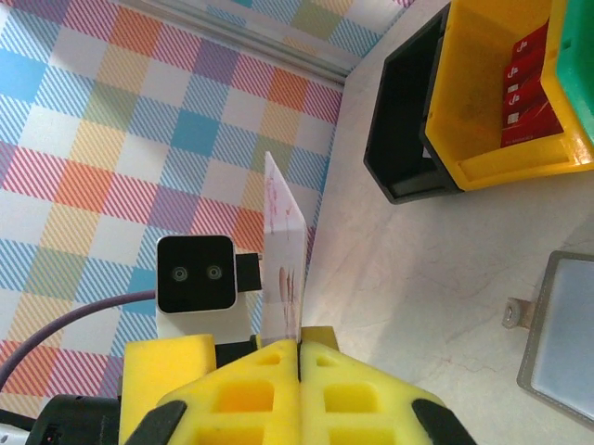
end effector lateral offset to the grey bifold card holder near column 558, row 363 = right: 6.9 inches
tool tip to the grey bifold card holder along axis = 4.2 inches
